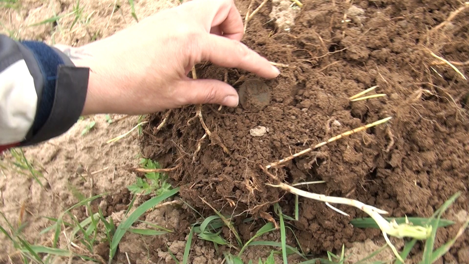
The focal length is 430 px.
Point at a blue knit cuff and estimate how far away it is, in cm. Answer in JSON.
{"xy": [48, 77], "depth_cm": 38.4}
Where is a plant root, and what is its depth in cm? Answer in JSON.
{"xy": [367, 210], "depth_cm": 40.6}
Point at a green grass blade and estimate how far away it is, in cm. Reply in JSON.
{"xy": [399, 221], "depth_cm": 42.7}
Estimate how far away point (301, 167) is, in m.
0.447
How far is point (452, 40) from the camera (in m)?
0.463
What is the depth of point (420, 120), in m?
0.439
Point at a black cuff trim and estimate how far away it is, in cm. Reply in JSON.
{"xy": [64, 103], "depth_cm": 38.8}
